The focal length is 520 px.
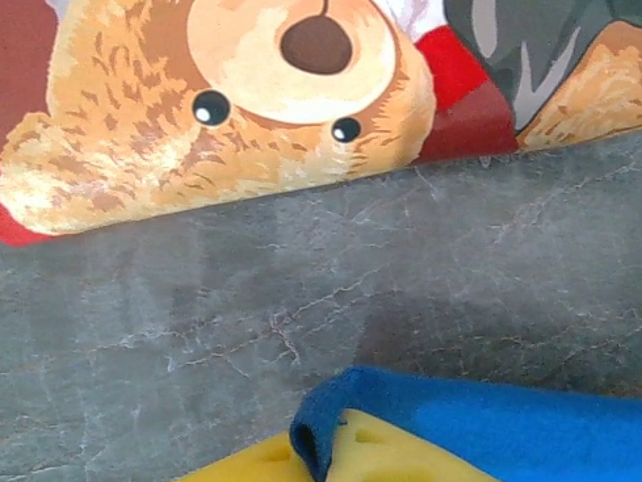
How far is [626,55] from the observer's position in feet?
0.498

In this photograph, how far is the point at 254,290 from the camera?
20.0 cm

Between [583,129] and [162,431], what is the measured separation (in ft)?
0.597

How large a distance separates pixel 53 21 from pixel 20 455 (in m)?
0.153

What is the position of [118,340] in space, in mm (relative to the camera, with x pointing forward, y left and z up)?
(193, 76, -38)

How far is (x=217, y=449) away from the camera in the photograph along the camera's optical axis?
19.9cm

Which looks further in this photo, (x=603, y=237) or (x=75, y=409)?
(x=603, y=237)

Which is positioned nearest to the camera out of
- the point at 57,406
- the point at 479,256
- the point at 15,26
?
the point at 15,26

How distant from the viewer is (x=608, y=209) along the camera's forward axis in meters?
0.223

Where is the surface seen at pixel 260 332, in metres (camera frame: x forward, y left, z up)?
(0.201, 0.024, -0.036)

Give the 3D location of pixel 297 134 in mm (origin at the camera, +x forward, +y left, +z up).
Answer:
(148, 7, 30)

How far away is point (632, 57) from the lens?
0.499 feet

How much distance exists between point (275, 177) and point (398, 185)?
0.067 metres

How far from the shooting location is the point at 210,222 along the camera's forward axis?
0.646 feet

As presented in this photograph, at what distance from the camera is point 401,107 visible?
147 millimetres

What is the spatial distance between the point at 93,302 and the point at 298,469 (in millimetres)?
147

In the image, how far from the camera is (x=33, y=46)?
13.5 cm

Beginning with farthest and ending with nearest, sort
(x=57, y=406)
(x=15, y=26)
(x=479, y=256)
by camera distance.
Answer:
(x=479, y=256), (x=57, y=406), (x=15, y=26)

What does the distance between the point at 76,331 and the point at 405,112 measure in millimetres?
141

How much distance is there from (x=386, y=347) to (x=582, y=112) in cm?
11.1

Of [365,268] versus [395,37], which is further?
[365,268]

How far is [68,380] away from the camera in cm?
19.0

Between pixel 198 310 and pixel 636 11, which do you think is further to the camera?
pixel 198 310
